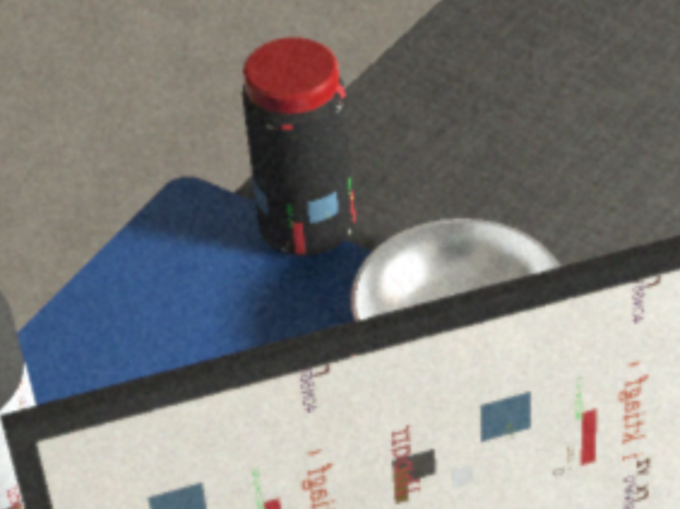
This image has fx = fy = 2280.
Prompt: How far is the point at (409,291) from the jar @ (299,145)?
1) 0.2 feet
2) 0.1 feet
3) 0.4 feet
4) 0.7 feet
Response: 3) 0.4 feet

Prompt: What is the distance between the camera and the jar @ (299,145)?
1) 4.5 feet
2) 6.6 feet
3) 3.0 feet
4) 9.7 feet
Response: 1) 4.5 feet

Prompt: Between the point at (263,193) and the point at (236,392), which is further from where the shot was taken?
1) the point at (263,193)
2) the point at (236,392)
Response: 1) the point at (263,193)

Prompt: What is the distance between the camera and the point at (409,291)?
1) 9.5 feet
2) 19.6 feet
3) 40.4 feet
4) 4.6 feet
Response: 4) 4.6 feet

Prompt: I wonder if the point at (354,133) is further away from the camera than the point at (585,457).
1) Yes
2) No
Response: 1) Yes

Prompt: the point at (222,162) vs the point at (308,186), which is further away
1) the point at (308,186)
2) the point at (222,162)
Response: 2) the point at (222,162)

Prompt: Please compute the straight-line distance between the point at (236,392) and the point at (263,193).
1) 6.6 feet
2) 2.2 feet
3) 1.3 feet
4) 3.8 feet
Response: 2) 2.2 feet

